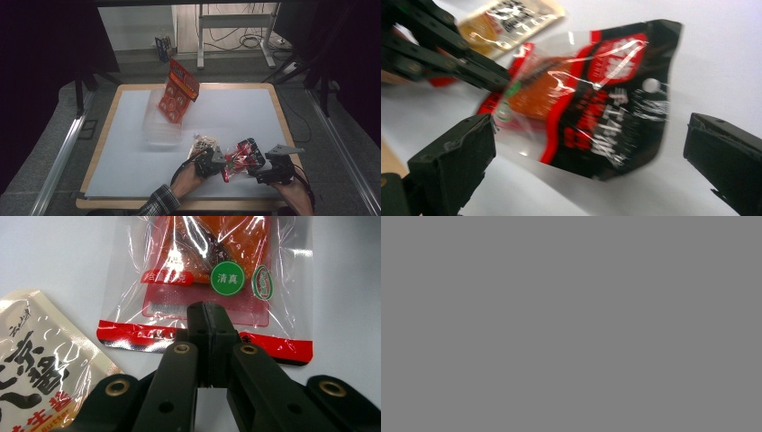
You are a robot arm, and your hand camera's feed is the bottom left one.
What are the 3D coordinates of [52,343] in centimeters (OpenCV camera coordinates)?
(-7.2, 1.0, 10.2)

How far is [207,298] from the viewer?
0.106 metres

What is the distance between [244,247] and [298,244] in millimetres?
45

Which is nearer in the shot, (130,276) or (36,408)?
(36,408)

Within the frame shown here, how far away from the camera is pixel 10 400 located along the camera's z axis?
90 mm

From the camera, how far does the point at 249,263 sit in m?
0.119

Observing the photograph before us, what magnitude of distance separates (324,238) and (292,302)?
6.0cm

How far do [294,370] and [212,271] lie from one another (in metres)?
0.069

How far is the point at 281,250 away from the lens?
0.431 ft

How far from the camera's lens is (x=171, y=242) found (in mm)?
123

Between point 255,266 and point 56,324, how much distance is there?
0.119m

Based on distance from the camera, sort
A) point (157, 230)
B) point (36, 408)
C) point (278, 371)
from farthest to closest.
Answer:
point (157, 230) → point (36, 408) → point (278, 371)

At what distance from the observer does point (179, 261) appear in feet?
0.391

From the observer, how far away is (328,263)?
13.0cm

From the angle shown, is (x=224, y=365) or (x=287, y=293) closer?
(x=224, y=365)

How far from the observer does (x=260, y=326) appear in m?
0.113

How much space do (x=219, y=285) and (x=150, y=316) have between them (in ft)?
0.140

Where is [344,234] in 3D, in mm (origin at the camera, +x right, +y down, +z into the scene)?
(109, -63, 139)

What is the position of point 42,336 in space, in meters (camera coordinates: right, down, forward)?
(-0.079, 0.007, 0.104)

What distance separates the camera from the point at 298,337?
0.111 metres

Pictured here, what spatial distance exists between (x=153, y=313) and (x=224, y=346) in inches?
2.07

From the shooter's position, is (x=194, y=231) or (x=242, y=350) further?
(x=194, y=231)

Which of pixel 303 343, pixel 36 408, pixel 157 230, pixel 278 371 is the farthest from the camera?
pixel 157 230
